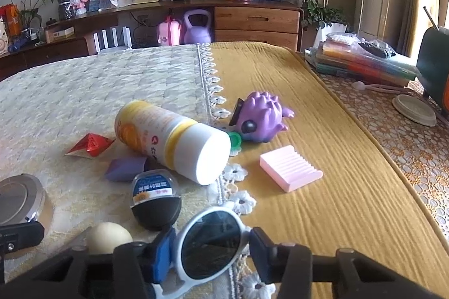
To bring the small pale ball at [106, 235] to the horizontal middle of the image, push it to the right.
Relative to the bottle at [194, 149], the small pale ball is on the left in the image.
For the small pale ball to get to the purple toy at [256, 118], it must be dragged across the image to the right.
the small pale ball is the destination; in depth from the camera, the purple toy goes closer
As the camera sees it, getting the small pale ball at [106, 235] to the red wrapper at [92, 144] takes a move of 5 centimetres to the left, 7 centimetres up and 8 centimetres forward.
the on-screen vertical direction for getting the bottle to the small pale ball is down
